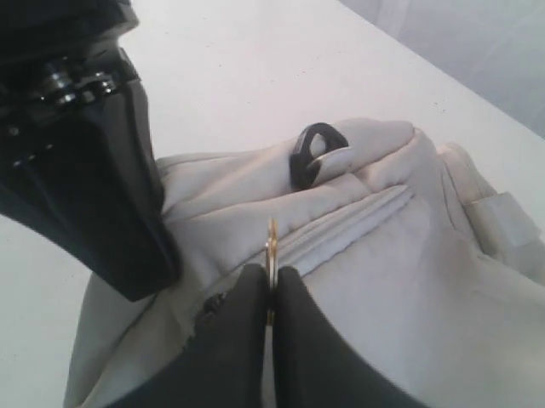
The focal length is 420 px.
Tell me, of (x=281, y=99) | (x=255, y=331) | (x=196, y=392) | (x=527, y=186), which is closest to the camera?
(x=196, y=392)

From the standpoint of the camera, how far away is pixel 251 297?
3.75 inches

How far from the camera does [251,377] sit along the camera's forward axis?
0.066 meters

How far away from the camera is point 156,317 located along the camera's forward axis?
203 millimetres

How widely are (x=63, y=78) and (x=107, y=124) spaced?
1.8 centimetres

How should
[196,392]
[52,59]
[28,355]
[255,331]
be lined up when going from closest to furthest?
[196,392], [255,331], [52,59], [28,355]

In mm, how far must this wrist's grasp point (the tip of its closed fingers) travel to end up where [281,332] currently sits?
34

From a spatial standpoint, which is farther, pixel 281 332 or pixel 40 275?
pixel 40 275

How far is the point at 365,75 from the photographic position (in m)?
0.636

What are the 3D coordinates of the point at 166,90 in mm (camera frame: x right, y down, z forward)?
(-142, -131, 571)

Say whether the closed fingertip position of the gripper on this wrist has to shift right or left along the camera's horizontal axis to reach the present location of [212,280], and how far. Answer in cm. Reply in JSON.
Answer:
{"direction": "left", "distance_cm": 2.3}

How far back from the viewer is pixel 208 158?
8.22 inches

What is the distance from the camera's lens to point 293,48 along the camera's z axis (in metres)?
0.676

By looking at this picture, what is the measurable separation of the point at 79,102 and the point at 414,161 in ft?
0.686

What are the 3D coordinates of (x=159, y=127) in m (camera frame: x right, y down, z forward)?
(-0.137, -0.073, 0.517)

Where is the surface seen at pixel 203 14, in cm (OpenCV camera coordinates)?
(-11.7, -29.6, 72.3)

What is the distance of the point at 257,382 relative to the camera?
0.218 ft

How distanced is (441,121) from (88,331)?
0.508 metres

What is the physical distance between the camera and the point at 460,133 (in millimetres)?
555

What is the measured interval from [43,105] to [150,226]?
0.182ft

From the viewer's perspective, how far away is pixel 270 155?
0.209 m

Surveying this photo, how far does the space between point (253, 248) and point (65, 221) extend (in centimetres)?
7.2

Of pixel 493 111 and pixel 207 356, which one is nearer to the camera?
pixel 207 356

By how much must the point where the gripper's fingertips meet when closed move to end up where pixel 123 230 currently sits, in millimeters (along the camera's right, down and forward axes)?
(-54, -16, 36)

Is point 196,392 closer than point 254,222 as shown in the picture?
Yes

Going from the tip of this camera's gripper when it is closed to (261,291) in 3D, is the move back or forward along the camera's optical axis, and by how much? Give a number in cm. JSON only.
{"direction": "back", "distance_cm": 2.1}

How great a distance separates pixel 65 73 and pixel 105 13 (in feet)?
0.074
